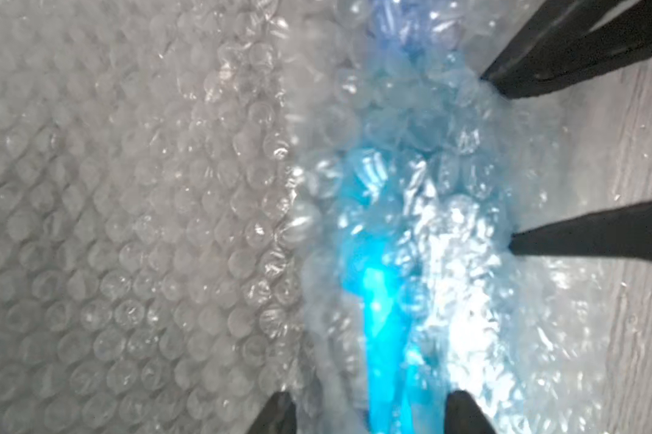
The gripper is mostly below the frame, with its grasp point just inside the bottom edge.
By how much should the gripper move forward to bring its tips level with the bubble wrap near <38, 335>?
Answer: About 4.0 cm.
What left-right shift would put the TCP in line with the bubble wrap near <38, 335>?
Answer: 10.9 cm left.
